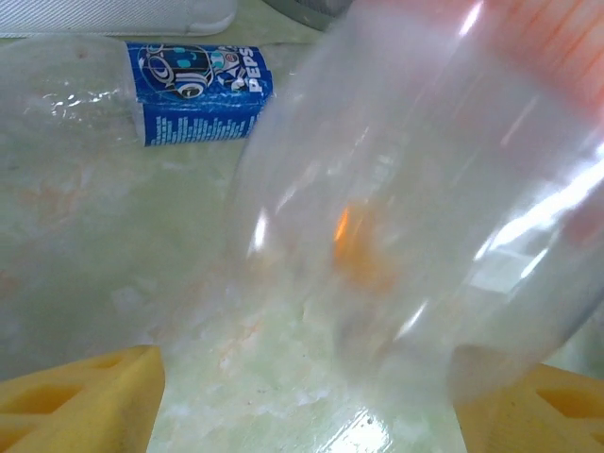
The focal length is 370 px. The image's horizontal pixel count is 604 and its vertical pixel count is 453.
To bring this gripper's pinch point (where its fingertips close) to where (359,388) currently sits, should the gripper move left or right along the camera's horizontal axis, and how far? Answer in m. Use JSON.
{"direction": "right", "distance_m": 0.035}

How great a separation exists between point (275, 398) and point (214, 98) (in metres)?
0.176

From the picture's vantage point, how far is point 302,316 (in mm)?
237

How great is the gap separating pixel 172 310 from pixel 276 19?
0.263 metres

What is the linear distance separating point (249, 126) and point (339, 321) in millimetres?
139

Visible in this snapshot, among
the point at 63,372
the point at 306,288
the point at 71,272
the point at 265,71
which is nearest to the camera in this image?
the point at 63,372

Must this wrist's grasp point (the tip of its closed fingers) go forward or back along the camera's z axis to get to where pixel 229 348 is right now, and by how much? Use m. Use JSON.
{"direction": "forward", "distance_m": 0.119}

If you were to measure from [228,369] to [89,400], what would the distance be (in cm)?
15.3

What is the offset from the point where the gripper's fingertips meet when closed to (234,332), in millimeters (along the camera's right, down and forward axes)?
(-41, 33, 123)

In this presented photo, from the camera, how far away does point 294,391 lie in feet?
0.717

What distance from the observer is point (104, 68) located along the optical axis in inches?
9.74

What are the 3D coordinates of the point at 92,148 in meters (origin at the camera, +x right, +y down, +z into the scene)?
(-0.129, -0.048, 0.226)

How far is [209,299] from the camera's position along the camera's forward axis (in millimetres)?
220

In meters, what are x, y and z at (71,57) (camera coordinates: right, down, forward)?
(-0.152, -0.112, 0.242)

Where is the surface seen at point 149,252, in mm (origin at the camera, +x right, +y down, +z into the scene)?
(-90, 15, 217)

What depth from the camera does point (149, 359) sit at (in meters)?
0.086

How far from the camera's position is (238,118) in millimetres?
225

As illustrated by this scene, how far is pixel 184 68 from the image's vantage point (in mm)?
203

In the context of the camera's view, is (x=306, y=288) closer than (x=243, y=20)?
Yes

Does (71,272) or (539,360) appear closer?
(71,272)

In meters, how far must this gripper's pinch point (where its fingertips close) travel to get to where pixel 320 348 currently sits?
0.146

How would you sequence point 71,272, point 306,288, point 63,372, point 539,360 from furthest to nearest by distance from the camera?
point 539,360
point 306,288
point 71,272
point 63,372

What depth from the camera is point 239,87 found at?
0.216 m

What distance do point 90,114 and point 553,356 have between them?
1.279 feet

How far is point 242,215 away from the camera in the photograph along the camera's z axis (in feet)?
0.831

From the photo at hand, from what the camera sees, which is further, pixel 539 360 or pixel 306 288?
pixel 539 360

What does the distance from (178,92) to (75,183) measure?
0.272 feet
